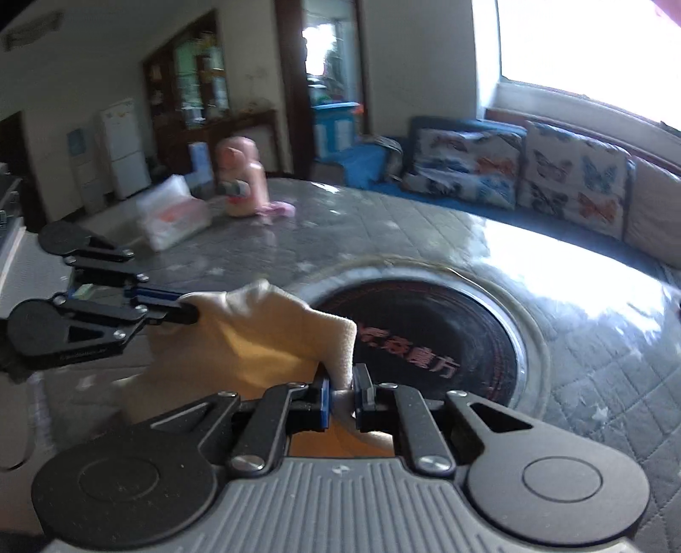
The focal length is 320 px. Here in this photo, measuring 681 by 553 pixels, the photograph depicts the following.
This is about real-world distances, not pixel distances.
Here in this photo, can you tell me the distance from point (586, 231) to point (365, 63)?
1.767 metres

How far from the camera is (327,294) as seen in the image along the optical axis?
372mm

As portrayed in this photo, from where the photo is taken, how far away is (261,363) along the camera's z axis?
17.3cm

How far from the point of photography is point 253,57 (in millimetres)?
2233

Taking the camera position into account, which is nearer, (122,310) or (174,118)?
(122,310)

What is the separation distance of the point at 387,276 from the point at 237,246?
0.823 feet

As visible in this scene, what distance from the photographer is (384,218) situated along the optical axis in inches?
21.01

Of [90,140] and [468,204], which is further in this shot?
[90,140]

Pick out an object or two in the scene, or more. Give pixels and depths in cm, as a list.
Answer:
- round table (425, 229): 49.1 cm
- plastic bag (174, 216): 51.0 cm
- garment (255, 340): 17.8 cm
- dark round hotplate (446, 340): 30.1 cm

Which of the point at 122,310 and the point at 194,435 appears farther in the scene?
the point at 122,310

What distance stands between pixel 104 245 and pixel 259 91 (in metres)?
2.937

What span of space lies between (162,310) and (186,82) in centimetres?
461.1

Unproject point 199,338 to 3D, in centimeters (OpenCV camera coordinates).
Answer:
(-9.6, 3.0, 19.8)

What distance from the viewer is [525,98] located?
67.78 inches

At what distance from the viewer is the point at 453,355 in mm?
285

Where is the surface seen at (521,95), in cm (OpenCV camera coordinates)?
(135.0, -148.9, 173.2)

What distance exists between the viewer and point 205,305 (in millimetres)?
198

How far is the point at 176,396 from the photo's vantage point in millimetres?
184
